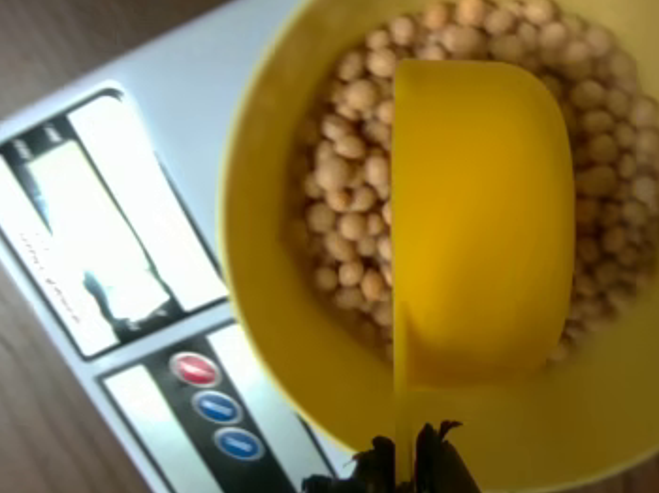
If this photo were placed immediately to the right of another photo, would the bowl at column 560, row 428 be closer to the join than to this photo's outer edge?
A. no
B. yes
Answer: A
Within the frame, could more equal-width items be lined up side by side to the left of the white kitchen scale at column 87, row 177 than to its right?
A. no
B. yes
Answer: A
